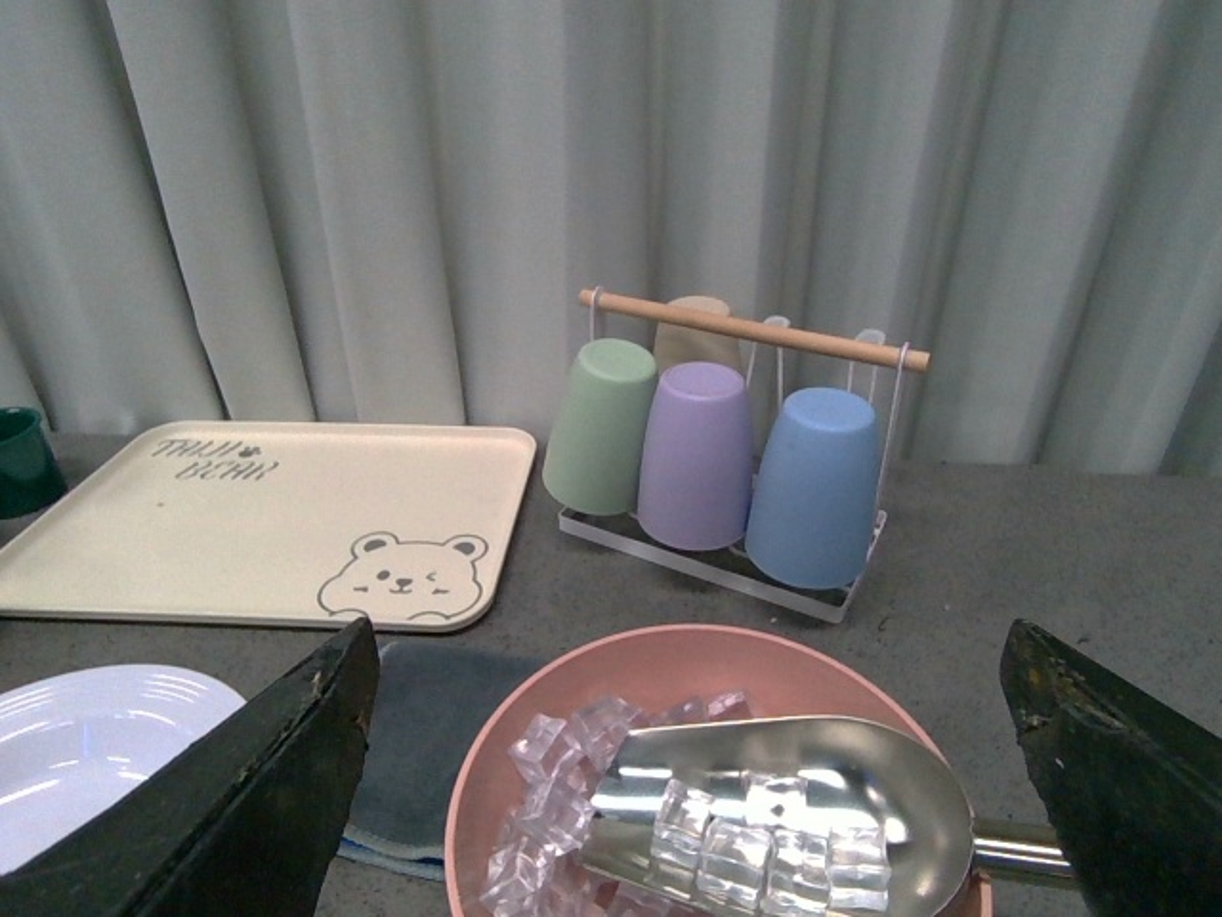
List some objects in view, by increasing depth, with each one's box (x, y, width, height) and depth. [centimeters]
1. clear ice cube: [760, 829, 71, 88]; 27.8 cm
2. clear ice cube: [829, 825, 63, 86]; 27.9 cm
3. clear ice cube: [695, 818, 78, 93]; 28.7 cm
4. metal ice scoop: [580, 716, 493, 201]; 30.0 cm
5. clear ice cube: [743, 774, 63, 55]; 30.2 cm
6. clear ice cube: [651, 778, 63, 93]; 30.3 cm
7. clear ice cube: [516, 779, 78, 77]; 31.4 cm
8. clear ice cube: [510, 713, 70, 72]; 33.1 cm
9. clear ice cube: [569, 697, 80, 75]; 33.8 cm
10. clear ice cube: [706, 690, 48, 32]; 36.2 cm
11. pink bowl: [445, 625, 548, 292]; 37.0 cm
12. white plate: [0, 665, 244, 210]; 41.6 cm
13. blue cup: [745, 388, 135, 200]; 43.9 cm
14. dark gray cloth: [338, 638, 202, 243]; 44.4 cm
15. purple cup: [638, 361, 116, 189]; 47.0 cm
16. green cup: [542, 338, 115, 178]; 51.4 cm
17. cup drying rack: [558, 287, 372, 336]; 53.5 cm
18. beige cup: [653, 296, 90, 78]; 56.5 cm
19. cream bear tray: [0, 422, 537, 208]; 61.0 cm
20. green cup: [0, 407, 67, 113]; 64.2 cm

